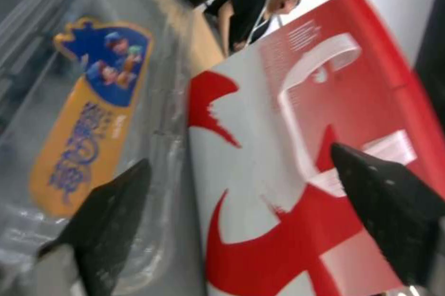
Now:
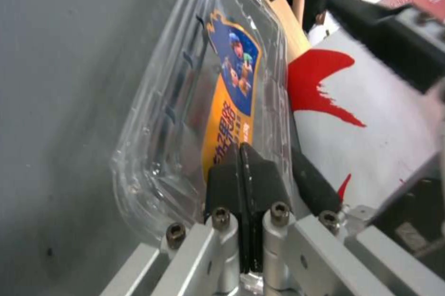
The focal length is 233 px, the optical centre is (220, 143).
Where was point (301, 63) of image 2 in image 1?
[198, 83]
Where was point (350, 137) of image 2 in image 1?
[229, 156]
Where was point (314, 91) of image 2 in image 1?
[206, 111]
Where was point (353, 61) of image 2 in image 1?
[238, 87]
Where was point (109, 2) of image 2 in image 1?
out of view
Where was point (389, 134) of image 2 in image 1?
[257, 155]
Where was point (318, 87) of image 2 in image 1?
[209, 108]
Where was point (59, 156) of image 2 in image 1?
out of view
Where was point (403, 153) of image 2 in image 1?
[265, 173]
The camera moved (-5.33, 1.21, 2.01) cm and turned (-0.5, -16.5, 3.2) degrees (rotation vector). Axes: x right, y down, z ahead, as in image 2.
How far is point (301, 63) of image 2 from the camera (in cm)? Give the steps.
In image 1: (198, 83)
Lens distortion: small, but non-square pixels can throw off triangulation
Depth by eye ≈ 34.6 cm
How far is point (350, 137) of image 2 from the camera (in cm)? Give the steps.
In image 1: (229, 156)
Lens distortion: small
Without the rotation = (229, 156) rotated by (0.5, 16.5, -3.2) degrees = (300, 152)
Disparity in x = 300 − 350 = -50 px
Pixels from centre = 300 − 220 = 80 px
Depth = (focal length × move right − pixels from centre × move ahead) ÷ disparity = (233 × (-5.33) − 80 × 2.01) ÷ (-50) = (-1241.89 − 160.8) ÷ (-50) = -1402.69 ÷ (-50) = 28.1 cm
